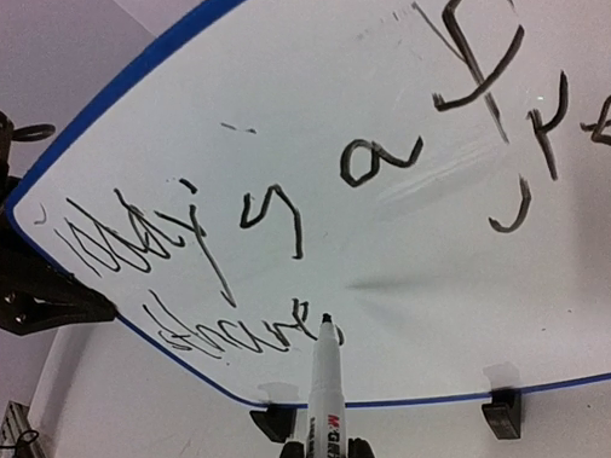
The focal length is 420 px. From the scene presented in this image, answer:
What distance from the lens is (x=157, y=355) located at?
41.3 cm

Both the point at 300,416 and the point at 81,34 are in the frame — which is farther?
the point at 81,34

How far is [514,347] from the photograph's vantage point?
0.158m

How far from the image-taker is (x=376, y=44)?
0.087 m

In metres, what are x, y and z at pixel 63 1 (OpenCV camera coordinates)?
(-0.460, -0.432, 0.620)

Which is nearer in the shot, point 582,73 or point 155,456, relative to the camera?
point 582,73

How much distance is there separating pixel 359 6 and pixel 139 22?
2.718 feet

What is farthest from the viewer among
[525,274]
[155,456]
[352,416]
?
[155,456]

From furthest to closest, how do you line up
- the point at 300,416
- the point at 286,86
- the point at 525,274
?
the point at 300,416, the point at 525,274, the point at 286,86

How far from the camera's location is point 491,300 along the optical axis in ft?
0.458

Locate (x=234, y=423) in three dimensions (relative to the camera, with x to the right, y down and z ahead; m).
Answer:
(-0.059, 0.157, 0.309)

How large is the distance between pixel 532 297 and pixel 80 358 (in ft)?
1.947

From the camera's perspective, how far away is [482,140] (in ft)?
0.319

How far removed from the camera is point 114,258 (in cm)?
18.1

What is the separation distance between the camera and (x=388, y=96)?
9.6 centimetres

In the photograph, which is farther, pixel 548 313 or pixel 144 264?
pixel 144 264

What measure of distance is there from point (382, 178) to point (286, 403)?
197 mm

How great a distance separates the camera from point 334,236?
0.137 metres

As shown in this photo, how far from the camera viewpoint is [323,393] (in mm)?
109

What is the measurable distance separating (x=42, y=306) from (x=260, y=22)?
220 millimetres

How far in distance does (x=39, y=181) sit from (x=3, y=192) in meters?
0.056

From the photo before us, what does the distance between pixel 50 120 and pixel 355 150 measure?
731 millimetres

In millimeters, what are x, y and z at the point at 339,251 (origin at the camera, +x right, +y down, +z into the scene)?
(12, 8, 141)
